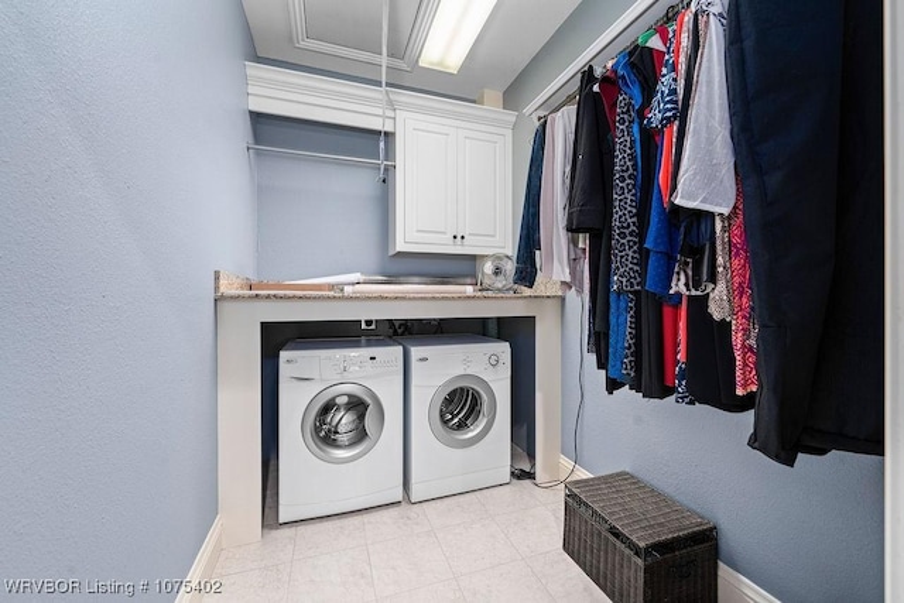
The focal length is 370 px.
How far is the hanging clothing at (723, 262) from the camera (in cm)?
77.1
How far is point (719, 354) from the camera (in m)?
0.856
